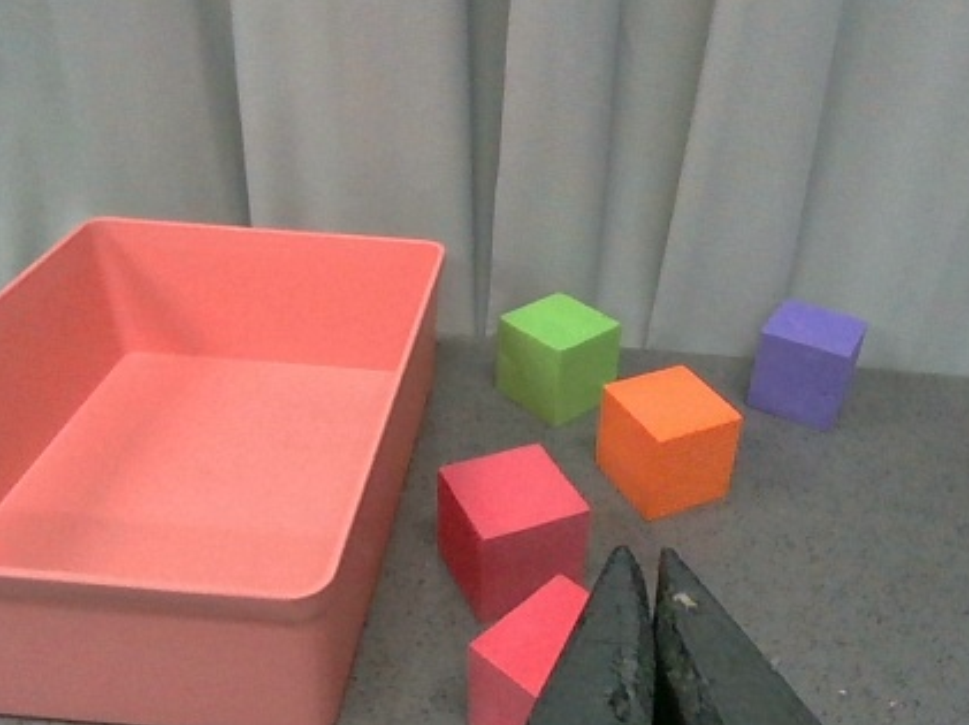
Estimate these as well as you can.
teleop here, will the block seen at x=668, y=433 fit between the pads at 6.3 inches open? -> Yes
